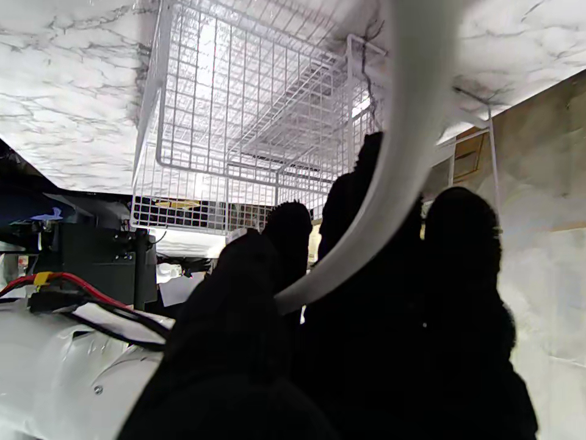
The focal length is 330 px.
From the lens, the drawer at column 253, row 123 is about 52.0 centimetres away.
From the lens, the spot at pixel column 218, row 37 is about 34.5 centimetres away.
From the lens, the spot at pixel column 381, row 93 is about 37.5 centimetres away.
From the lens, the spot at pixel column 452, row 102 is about 43.6 centimetres away.
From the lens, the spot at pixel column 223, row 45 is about 35.4 centimetres away.
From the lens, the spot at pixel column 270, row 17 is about 31.9 centimetres away.
